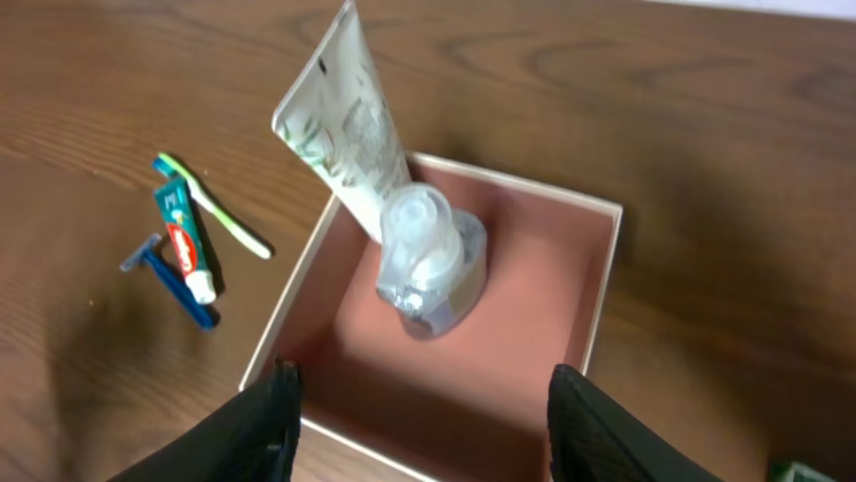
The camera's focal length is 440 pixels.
Input: When handing tools across in bottom-to-top image order, which of the white tube or the bottle @ (432, 276) passes over last?
Output: The white tube
Input: Reading the picture as a north-up map, is the bottle @ (432, 276) further south than the white tube?
Output: Yes
Input: If the white tube slid straight toward the gripper, which way would it move across this image, right or left?
Output: Right
